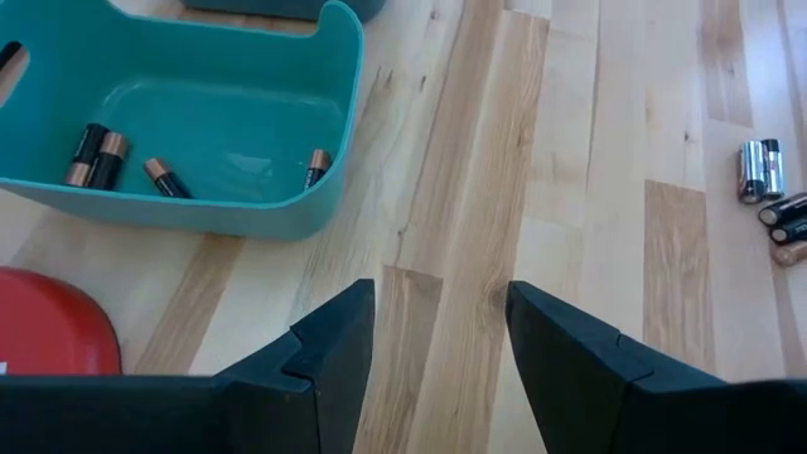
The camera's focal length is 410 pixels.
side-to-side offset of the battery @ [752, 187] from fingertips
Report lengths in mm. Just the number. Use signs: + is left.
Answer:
-239
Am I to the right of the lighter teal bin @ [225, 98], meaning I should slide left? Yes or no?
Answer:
yes
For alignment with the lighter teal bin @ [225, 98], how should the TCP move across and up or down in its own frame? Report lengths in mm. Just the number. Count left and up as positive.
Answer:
147, 44
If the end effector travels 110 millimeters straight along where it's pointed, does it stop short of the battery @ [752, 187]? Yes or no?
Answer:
yes
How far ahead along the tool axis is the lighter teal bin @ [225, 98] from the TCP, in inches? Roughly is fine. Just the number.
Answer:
9
